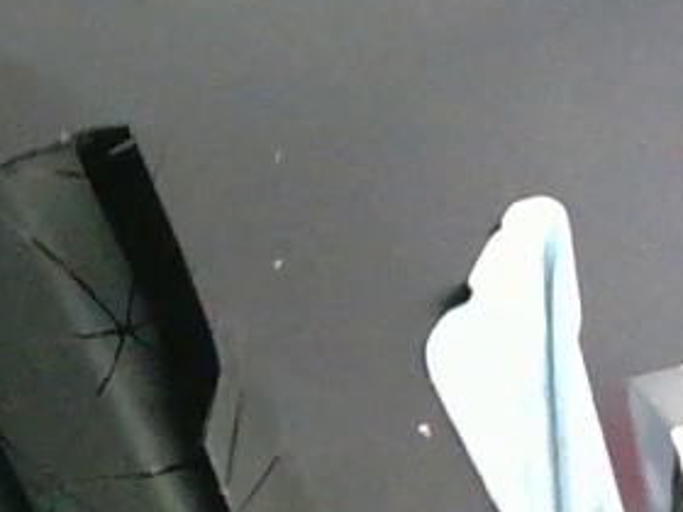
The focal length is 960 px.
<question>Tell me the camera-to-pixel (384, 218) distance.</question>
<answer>31.6 cm, roughly.</answer>
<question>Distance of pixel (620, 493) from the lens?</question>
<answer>That's 41.7 cm.</answer>
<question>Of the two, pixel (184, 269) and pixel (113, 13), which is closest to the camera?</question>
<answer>It looks like pixel (184, 269) is nearer.</answer>
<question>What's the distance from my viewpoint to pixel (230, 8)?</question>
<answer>Roughly 27.6 cm from the viewpoint.</answer>
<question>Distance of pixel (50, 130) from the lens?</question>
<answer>21.3 cm from the camera.</answer>
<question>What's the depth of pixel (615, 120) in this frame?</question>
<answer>Close to 50.7 cm.</answer>
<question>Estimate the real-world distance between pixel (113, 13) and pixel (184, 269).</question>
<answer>Somewhere around 10.4 cm.</answer>
